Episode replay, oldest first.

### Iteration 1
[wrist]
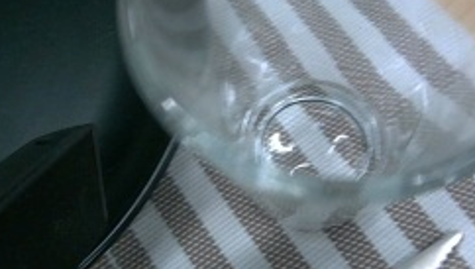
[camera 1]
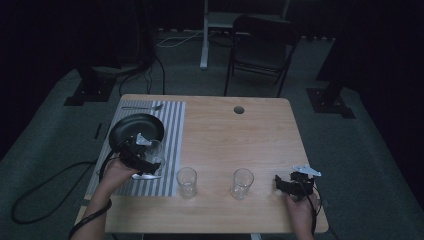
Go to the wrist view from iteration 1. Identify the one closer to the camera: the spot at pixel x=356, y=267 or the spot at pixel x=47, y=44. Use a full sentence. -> Out of the spot at pixel x=356, y=267 and the spot at pixel x=47, y=44, closest to the camera is the spot at pixel x=356, y=267.

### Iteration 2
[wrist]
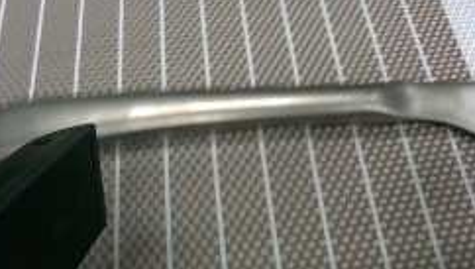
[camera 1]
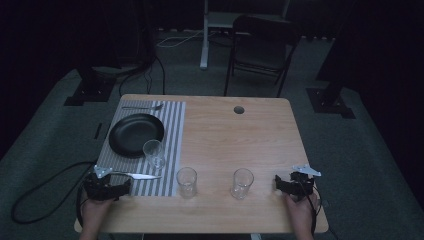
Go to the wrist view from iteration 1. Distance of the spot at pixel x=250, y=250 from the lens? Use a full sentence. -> Measured from the camera, the spot at pixel x=250, y=250 is 15.6cm away.
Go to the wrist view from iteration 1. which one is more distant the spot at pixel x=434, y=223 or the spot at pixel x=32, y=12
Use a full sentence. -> Checking the spot at pixel x=434, y=223 against the spot at pixel x=32, y=12, the farther from the camera turns out to be the spot at pixel x=32, y=12.
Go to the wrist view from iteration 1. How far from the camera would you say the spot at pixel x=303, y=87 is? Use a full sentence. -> The camera sees the spot at pixel x=303, y=87 at a depth of 16.9cm.
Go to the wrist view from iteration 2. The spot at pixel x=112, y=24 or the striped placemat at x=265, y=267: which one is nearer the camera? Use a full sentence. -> Of the spot at pixel x=112, y=24 and the striped placemat at x=265, y=267, the lower depth value goes to the striped placemat at x=265, y=267.
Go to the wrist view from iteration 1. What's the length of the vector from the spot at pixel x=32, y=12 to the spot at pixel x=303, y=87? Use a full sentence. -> The spot at pixel x=32, y=12 and the spot at pixel x=303, y=87 are 11.9cm apart.
